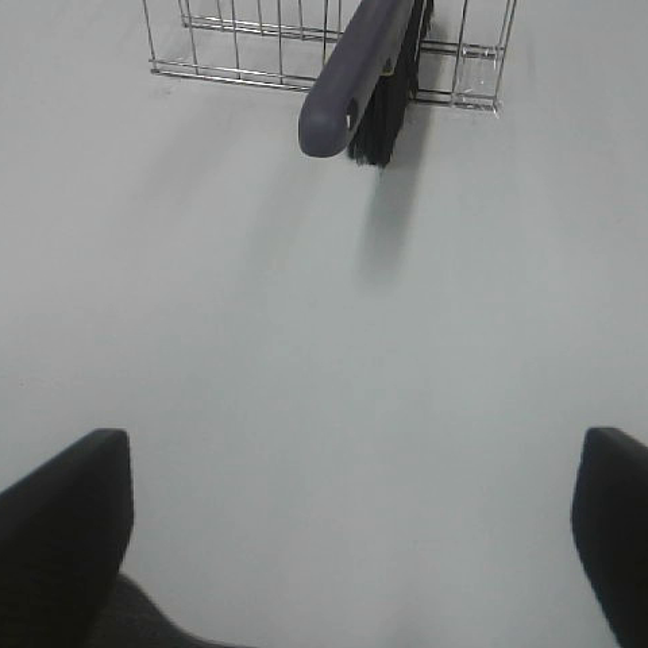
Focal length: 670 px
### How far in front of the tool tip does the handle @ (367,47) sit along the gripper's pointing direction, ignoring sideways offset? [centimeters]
~30.8 centimeters

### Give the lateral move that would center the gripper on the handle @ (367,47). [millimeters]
14 millimeters right

